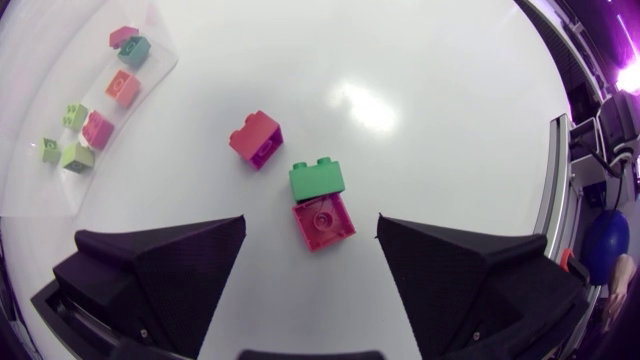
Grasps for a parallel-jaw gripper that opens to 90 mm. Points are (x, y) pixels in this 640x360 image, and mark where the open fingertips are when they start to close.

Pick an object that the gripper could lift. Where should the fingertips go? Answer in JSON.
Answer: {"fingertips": [[278, 215], [356, 195]]}

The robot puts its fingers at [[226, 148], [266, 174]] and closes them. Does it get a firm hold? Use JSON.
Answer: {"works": true}

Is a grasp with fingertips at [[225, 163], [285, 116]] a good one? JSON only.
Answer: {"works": true}

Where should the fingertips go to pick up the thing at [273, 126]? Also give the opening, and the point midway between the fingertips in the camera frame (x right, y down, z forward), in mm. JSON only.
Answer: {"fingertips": [[236, 126], [281, 162]], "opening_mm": 46, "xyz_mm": [-39, -14, 166]}

